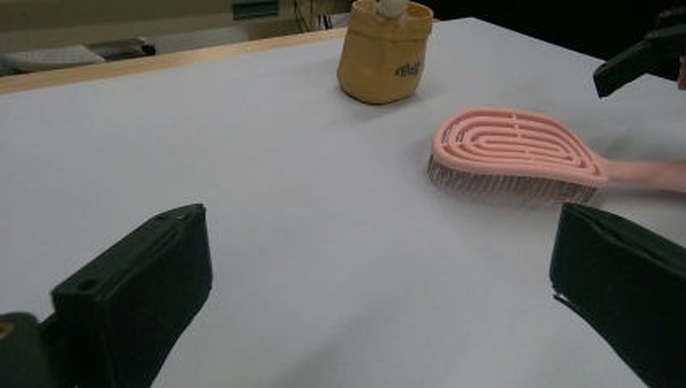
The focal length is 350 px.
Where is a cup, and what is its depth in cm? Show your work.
Position in the image: (384, 52)
Opposite edges: (343, 42), (422, 59)
Apparent span = √((422 − 343)² + (59 − 42)²) = 81 px
Actual span ≈ 7.5 cm
Depth = focal length × actual span / apparent span = 350 × 7.5 / 81 = 32.4 cm
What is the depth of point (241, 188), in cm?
22.6
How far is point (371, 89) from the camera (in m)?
0.322
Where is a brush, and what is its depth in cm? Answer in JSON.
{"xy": [515, 146], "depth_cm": 23.6}
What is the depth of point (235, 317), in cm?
15.8
